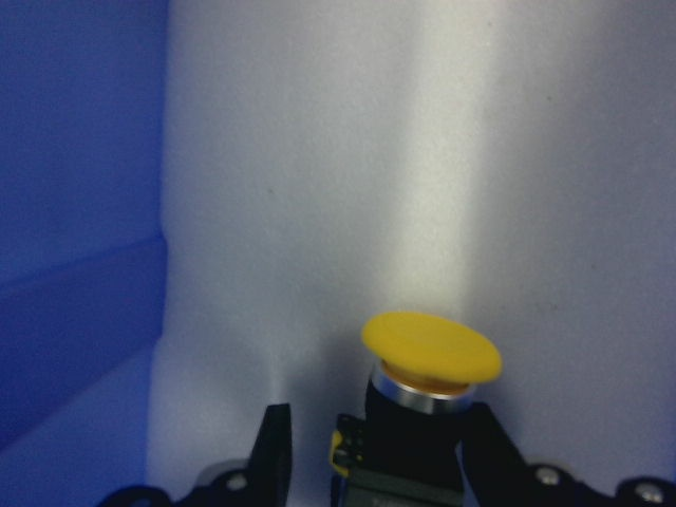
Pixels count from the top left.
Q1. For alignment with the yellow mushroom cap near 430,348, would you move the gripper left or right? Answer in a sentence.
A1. For alignment with the yellow mushroom cap near 430,348, the direction of travel is right.

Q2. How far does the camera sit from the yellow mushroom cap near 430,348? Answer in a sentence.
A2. The depth at the yellow mushroom cap near 430,348 is 0.146 m.

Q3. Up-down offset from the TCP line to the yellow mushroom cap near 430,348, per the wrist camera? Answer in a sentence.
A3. From the hand camera's perspective, the yellow mushroom cap near 430,348 is offset from the gripper centerline by 0.031 m up.

